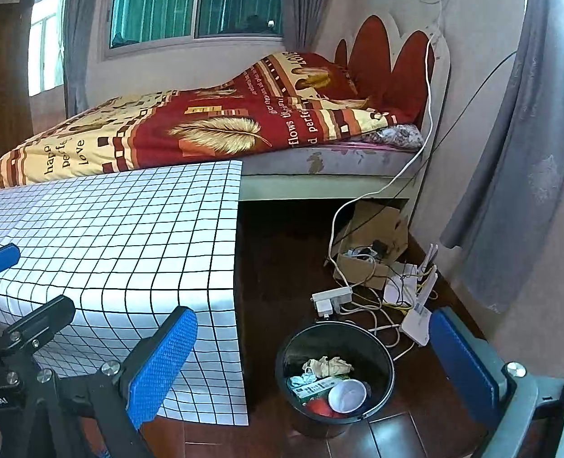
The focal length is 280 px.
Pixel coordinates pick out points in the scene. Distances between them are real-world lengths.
Please determine how far apart pixel (x=162, y=439) and pixel (x=171, y=171) are.
Answer:
Somewhere around 75 centimetres.
Please tell me the depth of pixel (x=162, y=439) as seen from the camera.
Answer:
52 centimetres or so.
Find the distance between pixel (x=483, y=57) and the camera.
Answer:
Estimated at 60 centimetres.
Estimate the distance between the camera and pixel (x=105, y=184).
Answer:
Looks like 71 centimetres.
What depth would a depth sensor at the camera report for pixel (x=95, y=265)?
Answer:
Its depth is about 43 centimetres.
What depth would a depth sensor at the camera report for pixel (x=463, y=85)?
Answer:
Roughly 73 centimetres from the viewpoint.
